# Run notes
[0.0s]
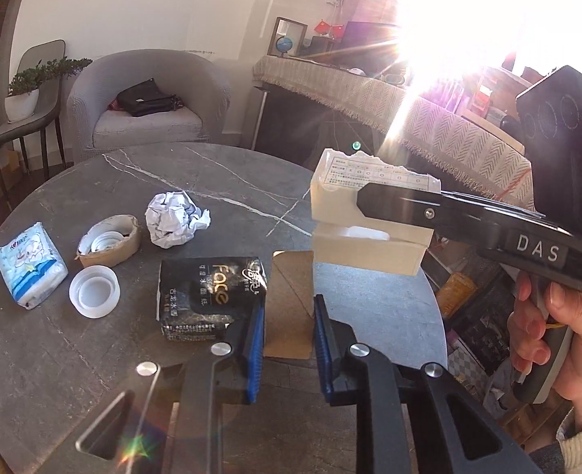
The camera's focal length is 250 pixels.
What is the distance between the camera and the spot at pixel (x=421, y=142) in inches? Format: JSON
{"value_in": 26.5}
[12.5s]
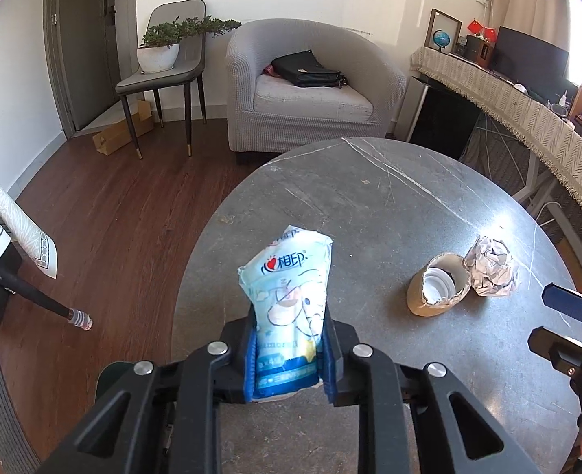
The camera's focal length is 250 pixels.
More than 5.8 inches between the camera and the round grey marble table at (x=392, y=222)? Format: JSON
{"value": true}
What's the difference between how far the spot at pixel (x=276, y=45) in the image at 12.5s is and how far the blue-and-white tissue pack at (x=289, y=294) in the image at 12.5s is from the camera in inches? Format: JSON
{"value_in": 35.7}
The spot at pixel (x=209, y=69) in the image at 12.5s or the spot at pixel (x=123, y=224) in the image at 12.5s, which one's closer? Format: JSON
{"value": "spot at pixel (x=123, y=224) in the image at 12.5s"}
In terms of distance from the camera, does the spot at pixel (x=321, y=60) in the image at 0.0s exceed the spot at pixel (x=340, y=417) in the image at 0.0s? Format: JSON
{"value": true}
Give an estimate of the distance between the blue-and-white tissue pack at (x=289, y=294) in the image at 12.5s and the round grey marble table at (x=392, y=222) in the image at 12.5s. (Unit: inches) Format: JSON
{"value_in": 5.6}
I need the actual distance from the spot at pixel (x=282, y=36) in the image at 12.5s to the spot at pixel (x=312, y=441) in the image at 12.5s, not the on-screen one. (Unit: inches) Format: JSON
{"value_in": 56.6}
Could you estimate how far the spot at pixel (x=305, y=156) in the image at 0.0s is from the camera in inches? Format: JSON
{"value_in": 68.0}
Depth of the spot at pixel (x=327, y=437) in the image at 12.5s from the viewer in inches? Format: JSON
{"value_in": 3.8}
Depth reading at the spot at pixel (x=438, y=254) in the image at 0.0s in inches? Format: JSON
{"value_in": 39.8}
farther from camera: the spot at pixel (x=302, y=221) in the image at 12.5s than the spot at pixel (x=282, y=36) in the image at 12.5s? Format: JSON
{"value": false}
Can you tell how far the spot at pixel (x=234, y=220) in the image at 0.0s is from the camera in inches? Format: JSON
{"value_in": 9.4}
